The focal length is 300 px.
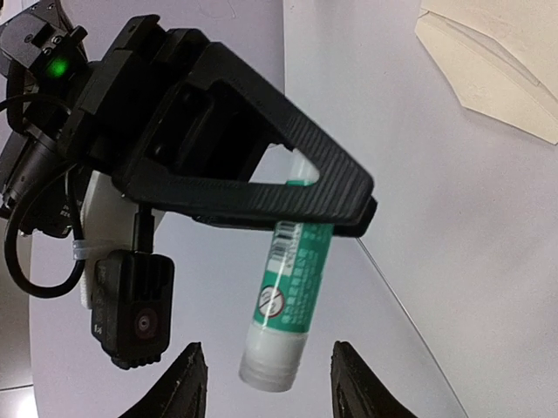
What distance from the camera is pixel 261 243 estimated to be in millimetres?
738

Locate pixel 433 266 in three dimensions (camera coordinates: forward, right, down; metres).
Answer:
(0.430, 0.266, 0.102)

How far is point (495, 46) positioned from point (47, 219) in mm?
404

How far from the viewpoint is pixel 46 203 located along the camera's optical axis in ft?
0.462

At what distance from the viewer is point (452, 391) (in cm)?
42.8

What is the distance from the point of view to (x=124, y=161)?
104 mm

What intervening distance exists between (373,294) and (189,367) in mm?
630

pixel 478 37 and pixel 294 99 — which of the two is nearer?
pixel 478 37

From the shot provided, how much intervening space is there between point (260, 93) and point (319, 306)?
1.961 ft

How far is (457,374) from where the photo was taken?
16.14 inches

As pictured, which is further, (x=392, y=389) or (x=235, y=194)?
(x=392, y=389)

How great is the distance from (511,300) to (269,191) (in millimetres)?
383

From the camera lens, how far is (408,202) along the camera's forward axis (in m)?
0.454

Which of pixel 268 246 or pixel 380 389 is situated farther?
pixel 268 246

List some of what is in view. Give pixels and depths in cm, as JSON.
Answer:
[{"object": "white cap", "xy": [272, 361], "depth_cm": 8.4}]

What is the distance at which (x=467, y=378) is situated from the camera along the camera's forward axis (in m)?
0.382

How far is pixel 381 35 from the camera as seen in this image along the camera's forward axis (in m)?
0.366

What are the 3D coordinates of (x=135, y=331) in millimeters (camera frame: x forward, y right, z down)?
(112, -59, 55)
